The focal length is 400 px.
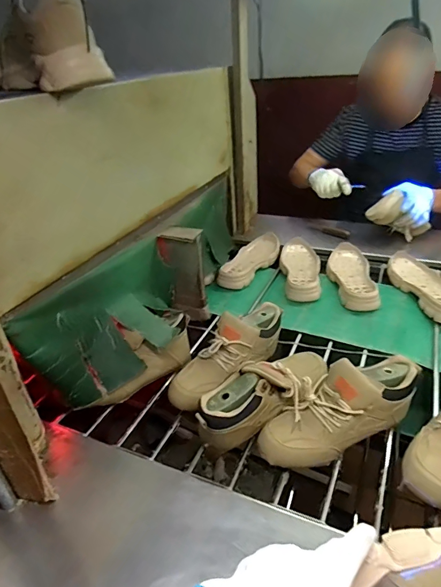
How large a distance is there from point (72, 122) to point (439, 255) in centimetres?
126.9

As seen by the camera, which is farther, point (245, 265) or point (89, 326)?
point (245, 265)

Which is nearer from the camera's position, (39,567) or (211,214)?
(39,567)

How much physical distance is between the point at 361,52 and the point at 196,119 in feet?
2.026

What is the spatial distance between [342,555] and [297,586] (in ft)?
0.173

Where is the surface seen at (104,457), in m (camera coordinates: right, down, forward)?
(-0.184, 0.260, 0.629)

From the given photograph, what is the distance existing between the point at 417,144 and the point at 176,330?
112.6 cm

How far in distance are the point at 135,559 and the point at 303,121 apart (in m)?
1.320

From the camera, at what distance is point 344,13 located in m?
1.096

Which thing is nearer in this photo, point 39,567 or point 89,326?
point 39,567

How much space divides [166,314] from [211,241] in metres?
0.357

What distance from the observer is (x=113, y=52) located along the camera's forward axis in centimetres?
71.6

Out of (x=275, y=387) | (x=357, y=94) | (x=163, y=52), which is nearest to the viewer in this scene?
(x=275, y=387)

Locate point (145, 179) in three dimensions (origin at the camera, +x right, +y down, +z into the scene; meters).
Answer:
(-0.157, -0.238, 0.830)

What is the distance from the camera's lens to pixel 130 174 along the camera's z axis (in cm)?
78.0

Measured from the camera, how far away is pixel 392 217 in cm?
114.9

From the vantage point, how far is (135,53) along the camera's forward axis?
77.5cm

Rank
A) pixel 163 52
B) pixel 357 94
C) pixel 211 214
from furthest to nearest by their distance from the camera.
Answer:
pixel 357 94 → pixel 211 214 → pixel 163 52

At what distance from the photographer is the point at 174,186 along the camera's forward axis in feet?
3.063

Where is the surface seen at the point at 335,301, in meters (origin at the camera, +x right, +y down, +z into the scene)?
(0.295, 0.020, 1.015)

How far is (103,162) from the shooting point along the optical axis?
691 millimetres

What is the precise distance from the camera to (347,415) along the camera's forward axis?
1.973ft

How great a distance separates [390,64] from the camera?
1243 millimetres
